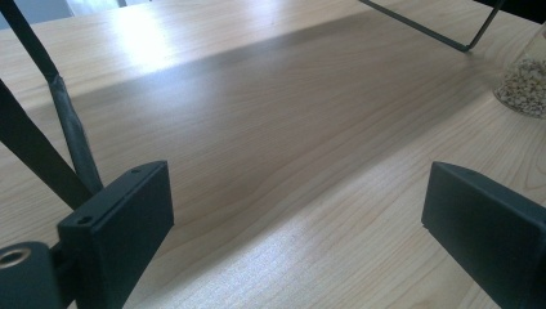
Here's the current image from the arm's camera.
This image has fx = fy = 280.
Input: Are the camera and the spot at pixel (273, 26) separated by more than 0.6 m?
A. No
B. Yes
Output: A. No
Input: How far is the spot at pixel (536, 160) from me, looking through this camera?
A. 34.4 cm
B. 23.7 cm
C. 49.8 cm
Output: B. 23.7 cm
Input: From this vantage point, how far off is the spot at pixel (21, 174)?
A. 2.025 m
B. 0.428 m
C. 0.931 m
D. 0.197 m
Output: D. 0.197 m
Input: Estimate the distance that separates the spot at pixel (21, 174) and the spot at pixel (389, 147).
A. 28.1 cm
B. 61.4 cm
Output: A. 28.1 cm
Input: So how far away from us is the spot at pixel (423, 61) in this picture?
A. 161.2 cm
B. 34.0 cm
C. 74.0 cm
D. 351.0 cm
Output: B. 34.0 cm
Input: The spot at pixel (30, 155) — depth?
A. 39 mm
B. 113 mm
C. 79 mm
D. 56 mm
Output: B. 113 mm
